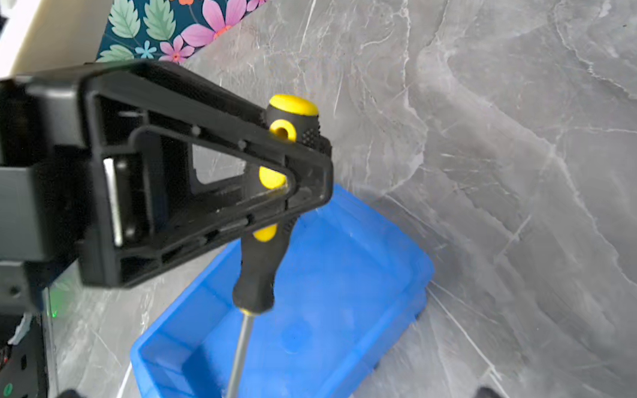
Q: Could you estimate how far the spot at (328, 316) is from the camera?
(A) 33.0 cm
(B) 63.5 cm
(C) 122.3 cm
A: A
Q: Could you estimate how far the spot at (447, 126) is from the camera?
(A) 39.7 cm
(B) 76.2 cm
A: A
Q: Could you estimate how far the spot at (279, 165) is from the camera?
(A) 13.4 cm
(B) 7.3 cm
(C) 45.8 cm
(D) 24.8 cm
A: A
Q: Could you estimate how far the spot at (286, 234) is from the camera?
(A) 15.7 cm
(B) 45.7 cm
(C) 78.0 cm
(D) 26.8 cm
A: A
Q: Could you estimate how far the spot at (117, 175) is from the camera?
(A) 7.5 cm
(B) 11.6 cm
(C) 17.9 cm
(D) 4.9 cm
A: B
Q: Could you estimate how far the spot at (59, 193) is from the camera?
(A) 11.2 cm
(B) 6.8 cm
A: A
